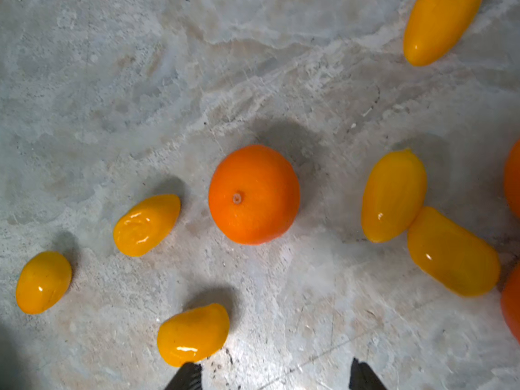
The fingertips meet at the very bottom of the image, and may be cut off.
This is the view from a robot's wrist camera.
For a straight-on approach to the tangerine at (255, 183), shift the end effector 6 mm to the left and 37 mm up.
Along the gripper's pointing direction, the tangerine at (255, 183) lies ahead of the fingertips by 58 mm.
